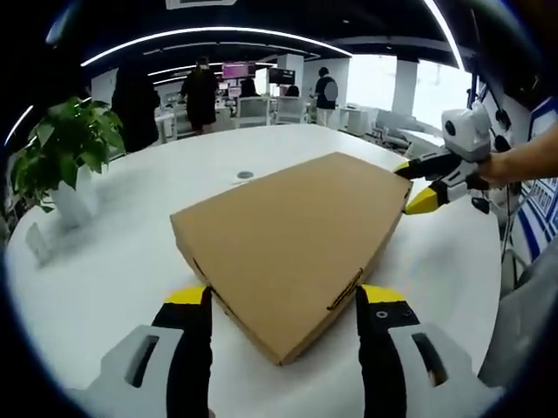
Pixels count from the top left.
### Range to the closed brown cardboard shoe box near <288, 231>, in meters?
0.139 meters.

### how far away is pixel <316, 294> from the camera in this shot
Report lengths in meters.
0.099 meters.

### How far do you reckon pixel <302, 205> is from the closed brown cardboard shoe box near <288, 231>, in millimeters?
36 millimeters.

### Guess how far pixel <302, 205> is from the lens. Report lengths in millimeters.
166 millimeters.

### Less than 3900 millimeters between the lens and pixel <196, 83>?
Yes.

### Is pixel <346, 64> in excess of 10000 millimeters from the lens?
No.

